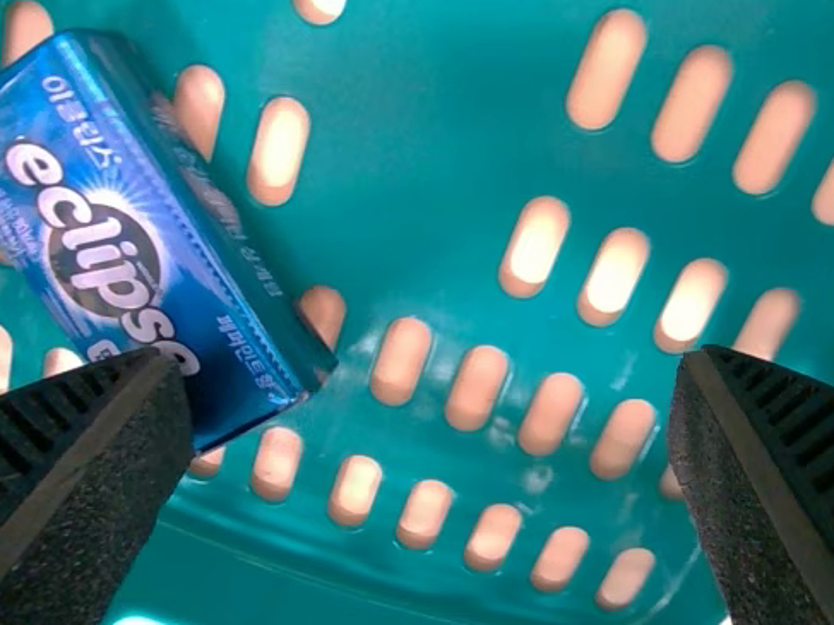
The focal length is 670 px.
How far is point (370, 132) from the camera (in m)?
0.136
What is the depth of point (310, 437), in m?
0.160
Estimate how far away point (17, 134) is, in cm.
11.7
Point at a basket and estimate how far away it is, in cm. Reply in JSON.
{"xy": [589, 141], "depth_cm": 13.5}
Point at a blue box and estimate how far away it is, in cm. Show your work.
Position in the image: (72, 158)
Endpoints: (6, 69), (259, 422)
Size in the image = √((259 - 6)² + (422 - 69)²) = 434 px
Physical size ≈ 7.7 cm
Distance = focal length × physical size / size in the image = 670 × 7.7 / 434 = 11.9 cm
